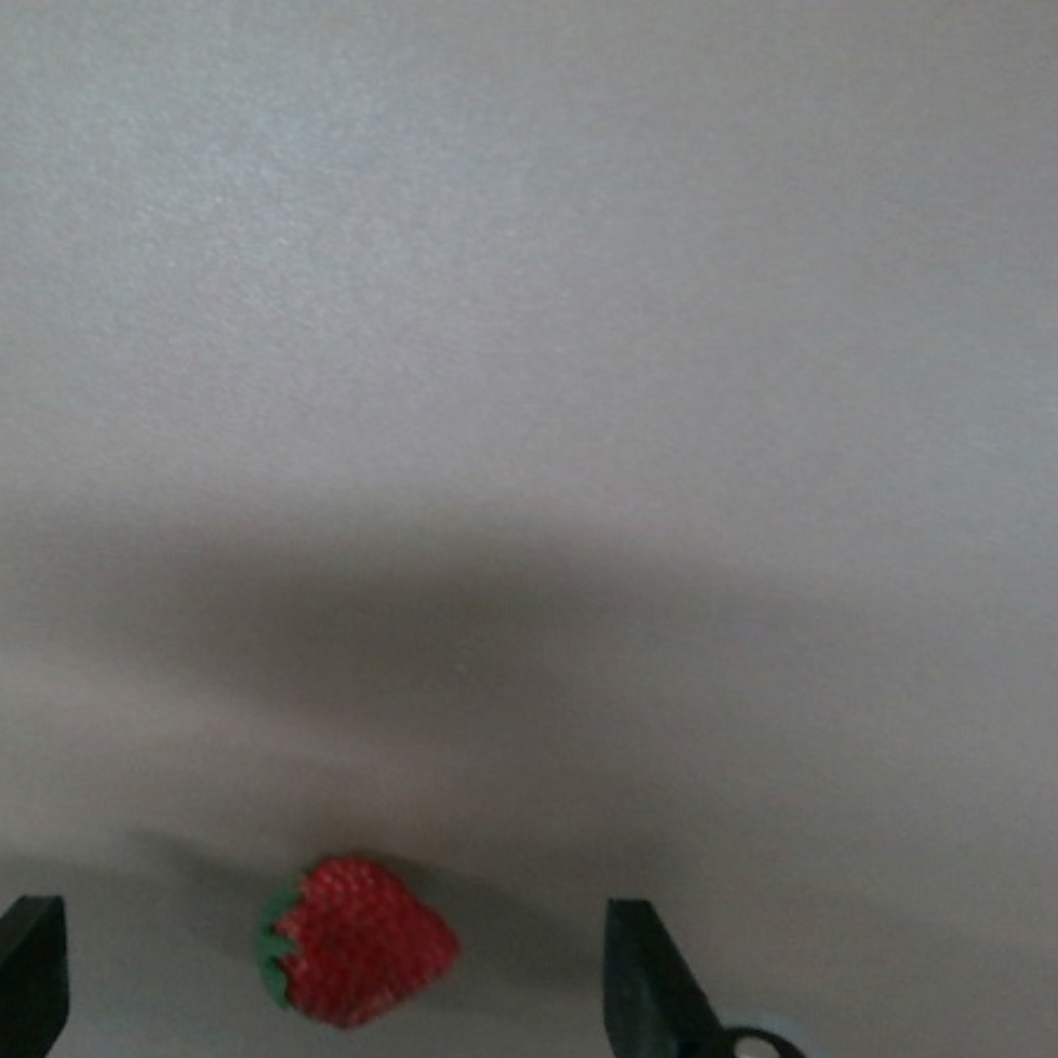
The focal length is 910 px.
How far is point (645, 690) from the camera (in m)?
0.18
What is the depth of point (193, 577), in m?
0.18
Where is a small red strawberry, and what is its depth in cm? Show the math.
Location: (349, 946)
Edge pixels: (271, 992), (411, 898)
Apparent size = sqrt((411 - 271)^2 + (992 - 898)^2) = 169 px
True size: about 3.1 cm
Depth = focal length * true size / apparent size = 910 * 3.1 / 169 = 16.7 cm
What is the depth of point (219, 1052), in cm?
19.7
